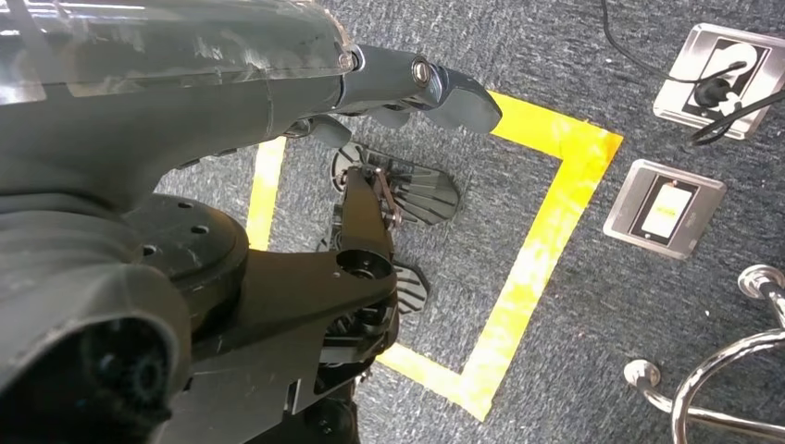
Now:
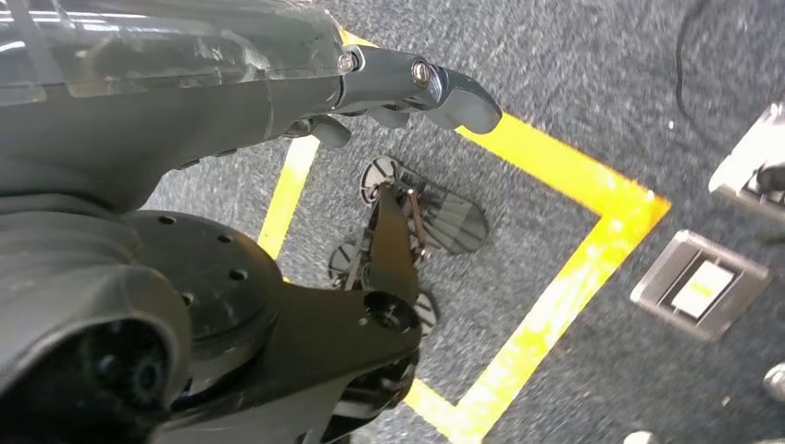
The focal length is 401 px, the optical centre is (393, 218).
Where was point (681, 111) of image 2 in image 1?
[615, 45]
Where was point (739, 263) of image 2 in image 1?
[694, 180]
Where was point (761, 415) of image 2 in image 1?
[742, 318]
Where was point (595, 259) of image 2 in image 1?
[564, 202]
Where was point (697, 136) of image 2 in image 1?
[634, 66]
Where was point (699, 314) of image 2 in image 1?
[668, 235]
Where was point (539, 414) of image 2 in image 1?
[540, 364]
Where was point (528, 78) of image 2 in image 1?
[469, 41]
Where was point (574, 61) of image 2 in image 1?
[509, 17]
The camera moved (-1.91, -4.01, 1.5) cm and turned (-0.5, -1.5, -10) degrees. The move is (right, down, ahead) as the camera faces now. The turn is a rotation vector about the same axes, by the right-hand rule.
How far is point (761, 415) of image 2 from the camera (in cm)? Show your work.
In image 1: (742, 318)
Lens distortion: small
Without the rotation = (742, 318) rotated by (0.5, 1.5, 10) degrees = (737, 378)
Disparity in y = 378 - 415 = -37 px
Pixels from centre = 378 - 218 = 160 px
Depth = (focal length · move down - pixels from centre · move ahead) / disparity = (401 · (-4.01) - 160 · 1.5) / (-37) = (-1608.01 - 240) / (-37) = -1848.01 / (-37) = 49.9 cm
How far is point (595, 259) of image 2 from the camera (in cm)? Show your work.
In image 1: (564, 202)
Lens distortion: small
Without the rotation = (564, 202) rotated by (0.5, 1.5, 10) degrees = (577, 230)
Disparity in y = 230 - 259 = -29 px
Pixels from centre = 230 - 218 = 12 px
Depth = (focal length · move down - pixels from centre · move ahead) / disparity = (401 · (-4.01) - 12 · 1.5) / (-29) = (-1608.01 - 18) / (-29) = -1626.01 / (-29) = 56.1 cm
